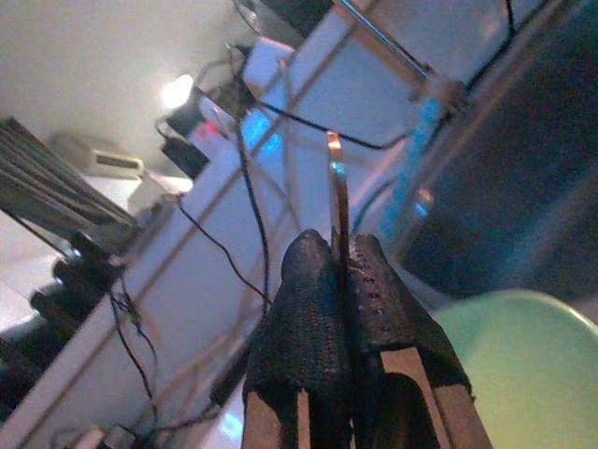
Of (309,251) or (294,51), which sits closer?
(309,251)

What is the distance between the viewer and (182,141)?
23.73 inches

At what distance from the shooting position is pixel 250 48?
520 mm

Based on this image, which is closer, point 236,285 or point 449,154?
point 449,154

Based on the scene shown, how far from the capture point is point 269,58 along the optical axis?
50.4 centimetres

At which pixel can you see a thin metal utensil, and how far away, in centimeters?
(336, 183), 8.4 centimeters

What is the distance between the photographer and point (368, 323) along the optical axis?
65 mm

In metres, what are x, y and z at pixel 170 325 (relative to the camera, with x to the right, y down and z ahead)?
(-0.199, 0.152, 0.573)

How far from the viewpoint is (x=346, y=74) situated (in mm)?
536

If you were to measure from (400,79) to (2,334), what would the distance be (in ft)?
2.428

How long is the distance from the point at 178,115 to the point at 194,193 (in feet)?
0.464

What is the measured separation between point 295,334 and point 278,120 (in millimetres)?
502

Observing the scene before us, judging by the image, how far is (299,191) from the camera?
1.864 ft

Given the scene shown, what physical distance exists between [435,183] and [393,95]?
0.154m

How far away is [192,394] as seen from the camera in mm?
591

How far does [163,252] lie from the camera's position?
0.545 m

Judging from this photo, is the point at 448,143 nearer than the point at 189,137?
Yes

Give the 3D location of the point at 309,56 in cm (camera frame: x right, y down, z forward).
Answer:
(1.1, -23.3, 52.0)
